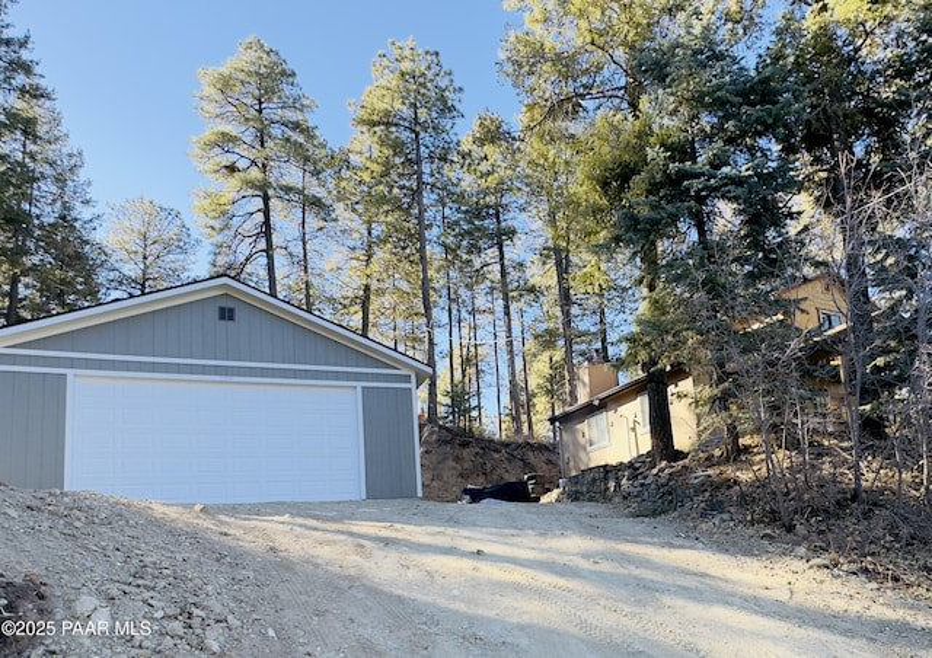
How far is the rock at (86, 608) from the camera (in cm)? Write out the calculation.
Edge pixels: (73, 607), (99, 607)
Actual size ≈ 16.9 cm
Size in pixels = 99 − 73 = 26 px
Focal length ≈ 670 px
Distance from the camera = focal length × actual size / size in pixels = 670 × 16.9 / 26 = 435.5 cm
